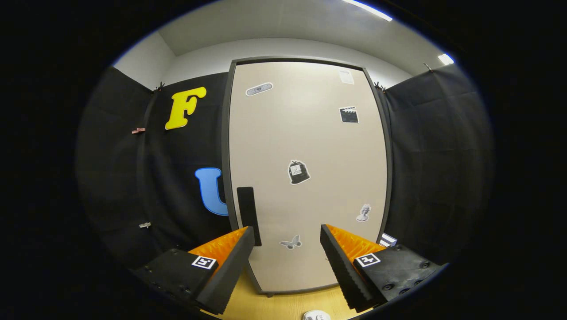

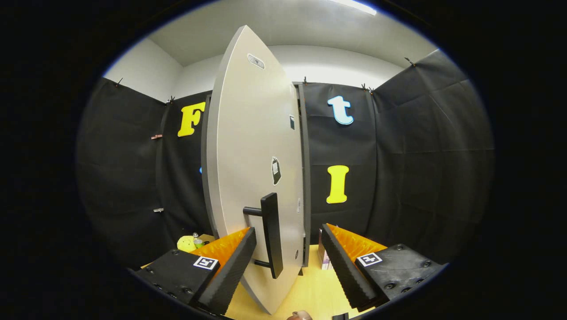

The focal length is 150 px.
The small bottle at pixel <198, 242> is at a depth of 56.5 centimetres.
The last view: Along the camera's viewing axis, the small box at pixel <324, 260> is 51.3 centimetres out.
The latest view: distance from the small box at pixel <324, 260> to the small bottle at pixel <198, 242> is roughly 64.8 centimetres
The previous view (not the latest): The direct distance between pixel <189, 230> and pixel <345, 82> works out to 103.8 centimetres.
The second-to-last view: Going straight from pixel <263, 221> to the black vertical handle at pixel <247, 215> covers 3.4 centimetres.
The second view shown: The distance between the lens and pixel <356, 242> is 9.4 centimetres.
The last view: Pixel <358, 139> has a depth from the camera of 95.3 centimetres.
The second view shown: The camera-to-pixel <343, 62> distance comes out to 97.7 centimetres.
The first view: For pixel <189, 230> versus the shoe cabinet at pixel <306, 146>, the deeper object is pixel <189, 230>.
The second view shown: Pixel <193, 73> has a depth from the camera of 92.5 centimetres.
